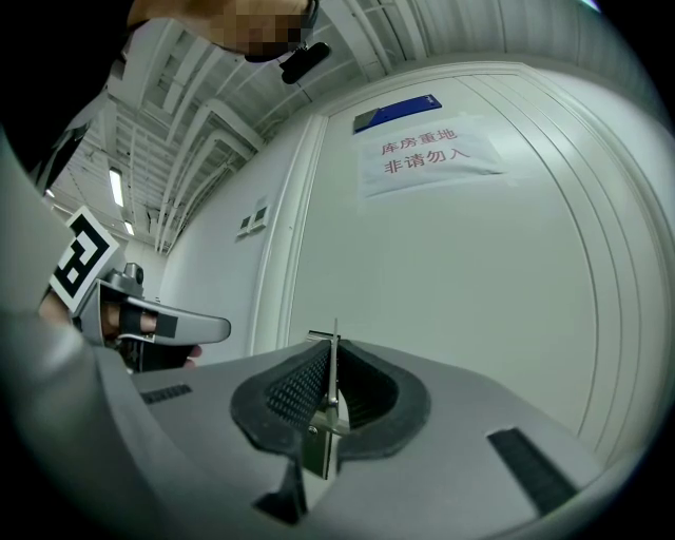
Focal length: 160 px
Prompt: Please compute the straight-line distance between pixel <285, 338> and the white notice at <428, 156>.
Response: 50.9 cm

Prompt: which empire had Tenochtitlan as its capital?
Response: The Aztec Empire

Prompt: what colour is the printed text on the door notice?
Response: Red

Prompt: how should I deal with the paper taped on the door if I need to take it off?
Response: Peel the tape slowly so it doesn't tear

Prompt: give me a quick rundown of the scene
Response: A fisheye view from a grey gripper with black textured pads, facing a pale door with a Chinese notice and a blue sign on it. Switches are mounted on the wall to the left, and beams and lights run along the ceiling. A hand is at the top, and a second gripper-like device with a black and white marker is at the left.

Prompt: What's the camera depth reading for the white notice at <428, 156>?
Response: 28.0 cm

